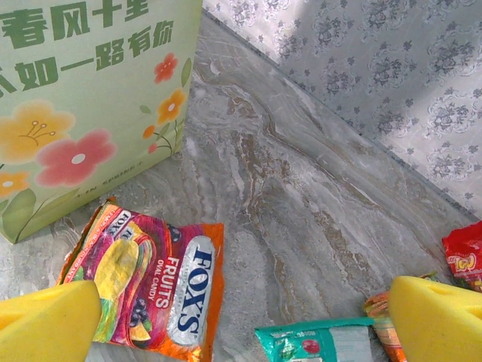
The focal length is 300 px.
1. If you rotated the image a half turn, which side of the red-orange foil packet at column 156, row 271 would the teal snack packet at column 332, row 339 be on, right or left?
left
2. To find the red-orange foil packet at column 156, row 271 in the image after spotting the teal snack packet at column 332, row 339, should I look left or right?
left
3. Taking the top-left corner as the origin, which would have the maximum y pixel coordinate, the red-orange foil packet at column 156, row 271 or the teal snack packet at column 332, row 339?
the teal snack packet
